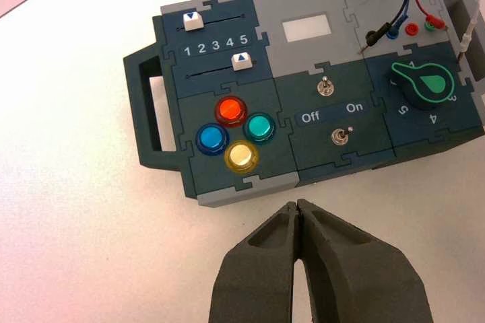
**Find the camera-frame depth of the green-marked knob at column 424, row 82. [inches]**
Depth: 11.0 in.

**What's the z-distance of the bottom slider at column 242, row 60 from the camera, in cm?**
About 28.5 cm from the camera.

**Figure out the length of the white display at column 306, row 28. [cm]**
Probably 4.9 cm.

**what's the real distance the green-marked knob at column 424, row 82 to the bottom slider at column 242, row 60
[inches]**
Best guess: 7.0 in.

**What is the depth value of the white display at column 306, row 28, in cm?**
About 31.0 cm from the camera.

